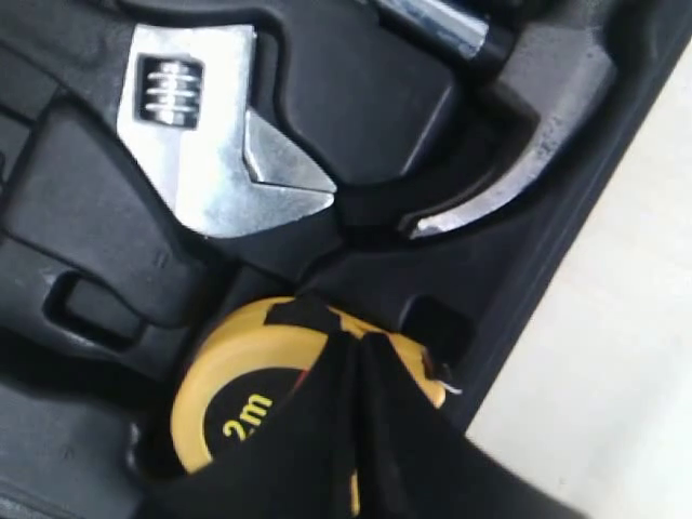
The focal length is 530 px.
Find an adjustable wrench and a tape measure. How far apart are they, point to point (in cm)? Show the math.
Adjustable wrench: at (169, 89), depth ≈ 11.1 cm
Tape measure: at (257, 356), depth ≈ 11.6 cm
Gap in the image plane ≈ 5.9 cm
Depth gap = 11.6 - 11.1 = 0.5 cm
Distance = √(gap in the image plane² + depth gap²) = √(5.9² + 0.5²) = 5.9 cm
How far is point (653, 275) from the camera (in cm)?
15.0
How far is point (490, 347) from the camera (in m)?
0.128
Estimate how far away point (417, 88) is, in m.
0.117
